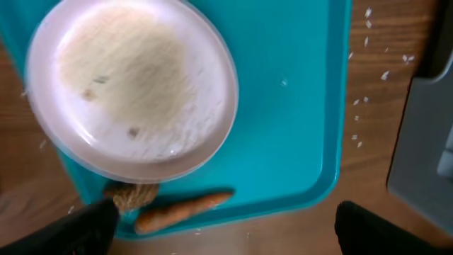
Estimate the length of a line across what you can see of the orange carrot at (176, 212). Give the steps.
Physical size ~ 12.3 cm
Edges: (135, 226), (232, 194)
Apparent size = sqrt((232 - 135)**2 + (226 - 194)**2) = 102 px
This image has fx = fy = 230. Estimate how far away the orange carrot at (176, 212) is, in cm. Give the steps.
Distance = focal length * physical size / apparent size = 230 * 12.3 / 102 = 27.7 cm
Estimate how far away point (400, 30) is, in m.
0.24
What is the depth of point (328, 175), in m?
0.29
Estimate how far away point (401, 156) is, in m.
0.29
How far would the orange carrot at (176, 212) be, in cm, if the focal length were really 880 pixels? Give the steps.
Distance = focal length * physical size / apparent size = 880 * 12.3 / 102 = 106.1 cm
